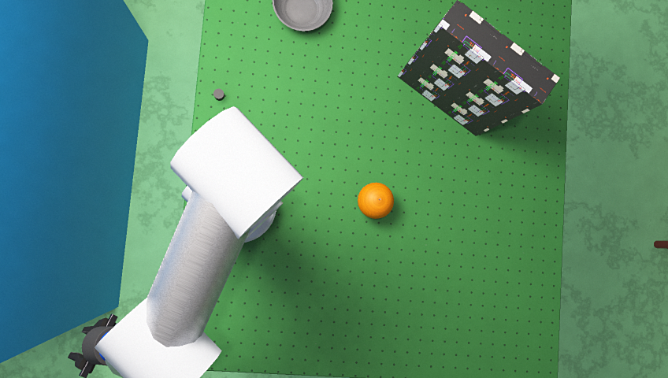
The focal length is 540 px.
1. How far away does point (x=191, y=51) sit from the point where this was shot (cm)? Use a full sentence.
From the viewpoint of this photo, point (x=191, y=51) is 182.1 cm away.
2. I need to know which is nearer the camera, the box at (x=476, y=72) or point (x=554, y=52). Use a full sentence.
When the box at (x=476, y=72) and point (x=554, y=52) are compared by distance to the camera, the closer is the box at (x=476, y=72).
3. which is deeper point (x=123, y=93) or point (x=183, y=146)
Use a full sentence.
Of point (x=123, y=93) and point (x=183, y=146), the one sitting further away is point (x=123, y=93).
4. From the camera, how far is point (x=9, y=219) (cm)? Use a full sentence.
The camera is separated from point (x=9, y=219) by 95.8 cm.
